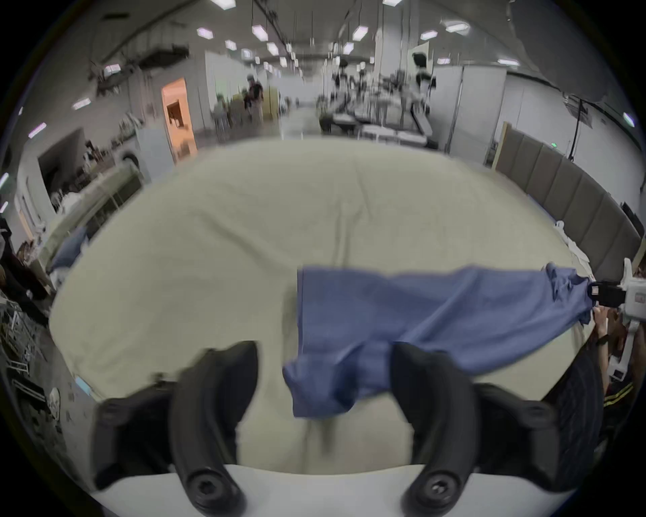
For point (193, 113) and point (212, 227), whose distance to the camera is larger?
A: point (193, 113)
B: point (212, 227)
A

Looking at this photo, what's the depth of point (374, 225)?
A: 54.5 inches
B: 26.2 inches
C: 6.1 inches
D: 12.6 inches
D

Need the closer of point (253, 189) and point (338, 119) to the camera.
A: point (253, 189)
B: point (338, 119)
A

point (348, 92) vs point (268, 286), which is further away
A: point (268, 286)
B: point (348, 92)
B

